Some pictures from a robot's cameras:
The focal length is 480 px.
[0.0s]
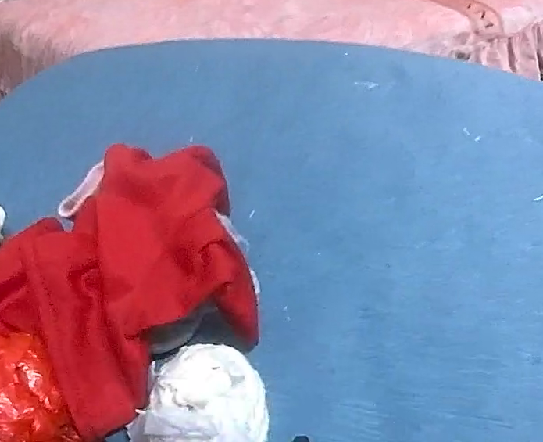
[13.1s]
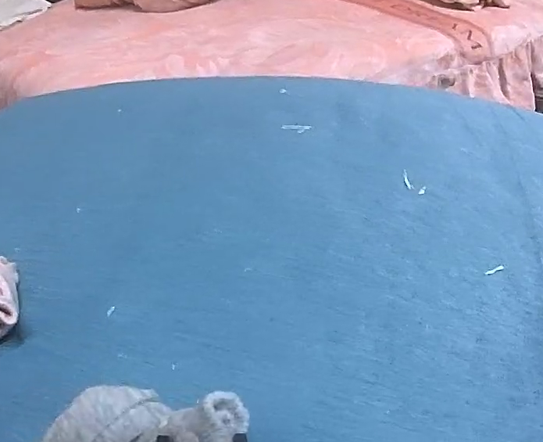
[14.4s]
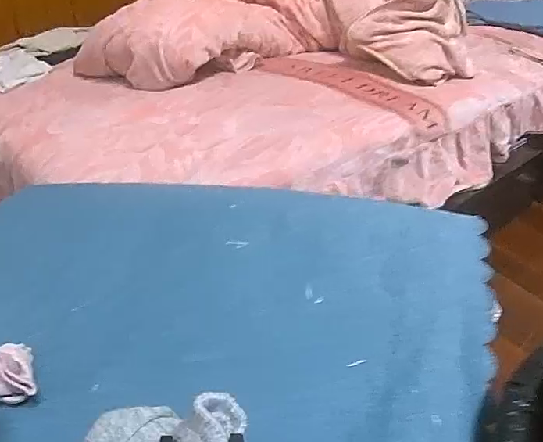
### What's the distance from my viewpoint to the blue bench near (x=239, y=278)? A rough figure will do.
41 centimetres from the camera.

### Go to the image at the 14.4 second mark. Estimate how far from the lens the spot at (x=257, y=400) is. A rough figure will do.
The camera is 30 centimetres from the spot at (x=257, y=400).

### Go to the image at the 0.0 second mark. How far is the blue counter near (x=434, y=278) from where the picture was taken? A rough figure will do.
The depth is 23 centimetres.

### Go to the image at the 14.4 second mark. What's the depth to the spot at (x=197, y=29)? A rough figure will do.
103 centimetres, roughly.

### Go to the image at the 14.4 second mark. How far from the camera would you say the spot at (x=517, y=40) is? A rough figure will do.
That's 152 centimetres.

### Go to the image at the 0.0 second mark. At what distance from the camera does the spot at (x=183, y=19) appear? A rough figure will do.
Close to 71 centimetres.

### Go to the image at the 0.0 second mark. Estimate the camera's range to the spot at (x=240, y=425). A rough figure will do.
That's 13 centimetres.

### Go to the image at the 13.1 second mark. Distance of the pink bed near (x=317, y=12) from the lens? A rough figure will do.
About 83 centimetres from the camera.

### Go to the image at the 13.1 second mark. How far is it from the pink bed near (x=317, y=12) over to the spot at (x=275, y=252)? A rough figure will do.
About 72 centimetres, straight-line.

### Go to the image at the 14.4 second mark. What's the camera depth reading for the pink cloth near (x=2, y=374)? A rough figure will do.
Somewhere near 27 centimetres.

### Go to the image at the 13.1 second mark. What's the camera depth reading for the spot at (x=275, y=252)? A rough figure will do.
24 centimetres.

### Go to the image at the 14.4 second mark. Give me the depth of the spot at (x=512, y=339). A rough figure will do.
Around 100 centimetres.

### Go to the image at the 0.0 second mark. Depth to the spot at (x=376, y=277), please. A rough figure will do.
Maybe 23 centimetres.

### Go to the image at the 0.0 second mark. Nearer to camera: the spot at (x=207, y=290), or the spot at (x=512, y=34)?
the spot at (x=207, y=290)

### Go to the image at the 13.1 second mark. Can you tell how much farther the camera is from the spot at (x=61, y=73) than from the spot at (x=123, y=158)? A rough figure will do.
Around 33 centimetres deeper.

